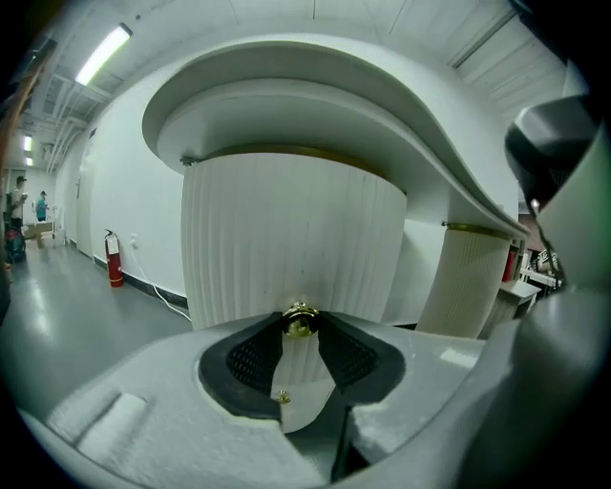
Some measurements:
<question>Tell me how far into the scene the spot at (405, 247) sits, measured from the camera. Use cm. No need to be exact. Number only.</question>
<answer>66</answer>
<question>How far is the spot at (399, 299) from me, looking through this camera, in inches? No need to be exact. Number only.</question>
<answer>29</answer>
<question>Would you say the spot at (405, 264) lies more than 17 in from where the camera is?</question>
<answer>yes</answer>
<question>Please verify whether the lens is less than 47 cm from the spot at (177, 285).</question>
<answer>no</answer>
